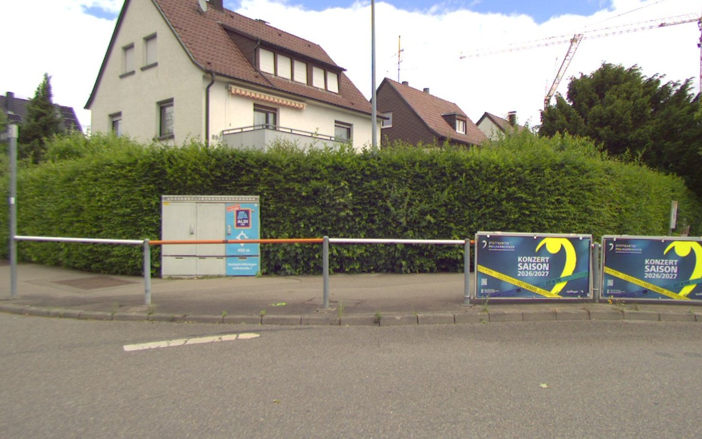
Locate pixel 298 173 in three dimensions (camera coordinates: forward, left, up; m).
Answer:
(10.24, 1.11, 0.94)

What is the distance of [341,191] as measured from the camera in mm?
10240

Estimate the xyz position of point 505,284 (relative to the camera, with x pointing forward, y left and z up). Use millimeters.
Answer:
(7123, -2273, -926)

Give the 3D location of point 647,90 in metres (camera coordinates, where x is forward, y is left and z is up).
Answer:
(20.57, -12.75, 5.32)

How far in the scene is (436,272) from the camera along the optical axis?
10132 millimetres

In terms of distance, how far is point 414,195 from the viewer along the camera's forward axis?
10.3 m

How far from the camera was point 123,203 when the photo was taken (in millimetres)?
10162

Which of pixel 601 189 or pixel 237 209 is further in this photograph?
pixel 601 189

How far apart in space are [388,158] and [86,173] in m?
6.60

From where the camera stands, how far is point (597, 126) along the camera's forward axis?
20.2 metres

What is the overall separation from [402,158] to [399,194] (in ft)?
2.75

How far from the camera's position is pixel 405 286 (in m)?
8.42

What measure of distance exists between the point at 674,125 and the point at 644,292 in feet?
47.5

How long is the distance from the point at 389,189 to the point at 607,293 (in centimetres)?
458

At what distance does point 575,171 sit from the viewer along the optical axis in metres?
10.8

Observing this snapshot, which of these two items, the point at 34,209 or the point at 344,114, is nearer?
the point at 34,209

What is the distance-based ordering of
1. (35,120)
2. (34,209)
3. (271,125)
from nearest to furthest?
(34,209)
(271,125)
(35,120)

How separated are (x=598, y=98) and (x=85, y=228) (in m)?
20.4

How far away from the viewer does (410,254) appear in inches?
406

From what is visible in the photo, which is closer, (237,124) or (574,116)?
(237,124)

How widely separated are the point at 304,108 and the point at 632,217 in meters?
13.6

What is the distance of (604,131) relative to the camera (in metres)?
19.5

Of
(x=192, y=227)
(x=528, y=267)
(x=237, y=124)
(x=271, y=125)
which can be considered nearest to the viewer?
(x=528, y=267)
